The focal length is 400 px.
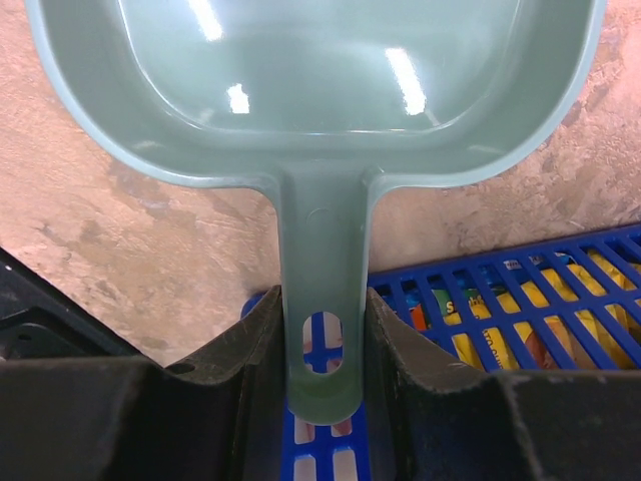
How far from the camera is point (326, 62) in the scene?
0.124 metres

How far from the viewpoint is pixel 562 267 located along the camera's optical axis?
0.707ft

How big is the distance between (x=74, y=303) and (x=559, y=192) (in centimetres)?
28.0

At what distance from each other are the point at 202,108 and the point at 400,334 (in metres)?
0.093

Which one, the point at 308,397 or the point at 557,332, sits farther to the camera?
the point at 557,332

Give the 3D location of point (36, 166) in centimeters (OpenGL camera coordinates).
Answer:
(-12.3, 3.3, -16.3)

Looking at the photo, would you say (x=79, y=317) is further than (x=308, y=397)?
Yes

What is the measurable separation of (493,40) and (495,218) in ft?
0.397

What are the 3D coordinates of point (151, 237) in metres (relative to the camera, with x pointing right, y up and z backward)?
(-0.089, 0.004, -0.198)

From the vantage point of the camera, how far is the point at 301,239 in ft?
0.376

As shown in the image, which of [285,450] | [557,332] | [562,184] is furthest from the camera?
[562,184]

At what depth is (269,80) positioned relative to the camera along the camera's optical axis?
125 mm

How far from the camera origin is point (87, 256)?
0.200 meters

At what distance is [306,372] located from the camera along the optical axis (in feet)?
0.431

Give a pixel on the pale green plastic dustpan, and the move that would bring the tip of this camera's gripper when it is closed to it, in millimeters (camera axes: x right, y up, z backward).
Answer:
(311,90), offset (-4, 68, 23)

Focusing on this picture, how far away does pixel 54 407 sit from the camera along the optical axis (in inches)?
1.25

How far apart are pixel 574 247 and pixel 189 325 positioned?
0.781 feet

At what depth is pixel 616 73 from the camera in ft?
0.560
